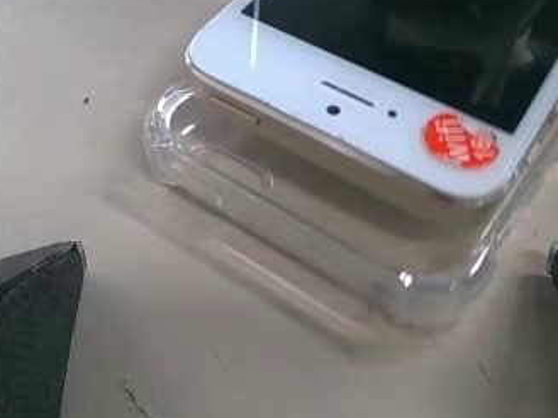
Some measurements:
Give me the depth of the point at column 85, row 267. Answer: 0.105 meters
Would you say the point at column 509, row 240 lies more than 0.14 meters from where the camera is? Answer: Nope
What's the range from the camera to the point at column 199, row 34? Answer: 0.115 meters
Straight-line distance, the point at column 509, row 240 to the point at column 533, row 296? Answer: 0.010 meters
